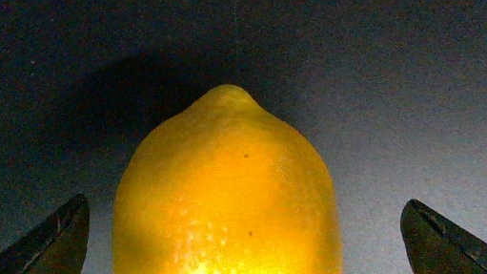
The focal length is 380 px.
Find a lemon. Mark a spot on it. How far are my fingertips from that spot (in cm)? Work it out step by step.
Where the fingertips would meet: at (243, 211), depth: about 10.0 cm
Lemon: at (229, 227), depth: about 8.0 cm
Forward = object depth - fingertip depth = 8.0 - 10.0 = -2.0 cm
Right of the fingertips: about -0.5 cm
Down from the fingertips: about -0.1 cm
Total distance = sqrt(forward^2 + right^2 + down^2) = sqrt((-2.0)^2 + (-0.5)^2 + (-0.1)^2) = 2.1 cm
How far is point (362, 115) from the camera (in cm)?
14.3
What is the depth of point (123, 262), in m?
0.089
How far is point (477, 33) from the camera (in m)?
0.144
